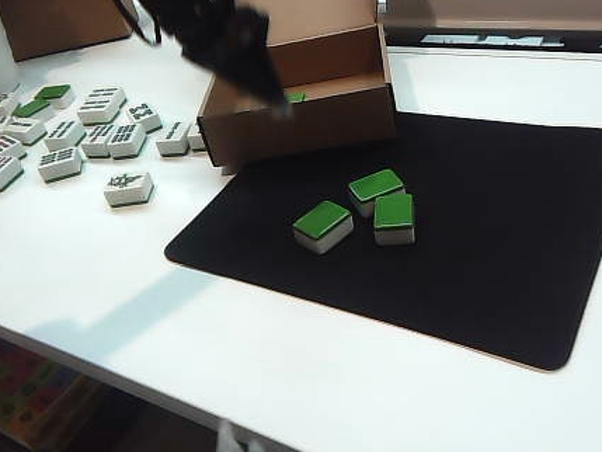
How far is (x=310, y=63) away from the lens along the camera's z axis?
2.588 ft

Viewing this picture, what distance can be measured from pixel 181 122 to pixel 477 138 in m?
0.34

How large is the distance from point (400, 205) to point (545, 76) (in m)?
0.29

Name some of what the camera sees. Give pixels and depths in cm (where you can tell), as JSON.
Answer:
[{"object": "green-topped tile", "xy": [295, 96]}, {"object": "mat", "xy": [477, 232], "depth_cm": 53.5}]

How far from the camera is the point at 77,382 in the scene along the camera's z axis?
131.9 centimetres

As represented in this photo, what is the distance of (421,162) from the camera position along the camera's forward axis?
2.064 ft

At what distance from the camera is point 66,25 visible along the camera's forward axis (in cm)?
106.0

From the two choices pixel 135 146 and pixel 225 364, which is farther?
pixel 135 146

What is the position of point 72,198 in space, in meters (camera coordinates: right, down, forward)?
(-0.256, -0.031, 0.715)

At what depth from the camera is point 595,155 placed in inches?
22.85

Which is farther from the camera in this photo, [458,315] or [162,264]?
[162,264]

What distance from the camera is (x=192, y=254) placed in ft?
1.94

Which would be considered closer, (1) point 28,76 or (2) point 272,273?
(2) point 272,273

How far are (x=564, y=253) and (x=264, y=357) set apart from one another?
24.5 centimetres

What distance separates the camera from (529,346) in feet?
1.44

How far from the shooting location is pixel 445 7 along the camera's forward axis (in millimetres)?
867

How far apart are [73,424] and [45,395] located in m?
0.09

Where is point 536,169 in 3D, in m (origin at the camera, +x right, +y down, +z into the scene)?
(0.215, -0.052, 0.582)
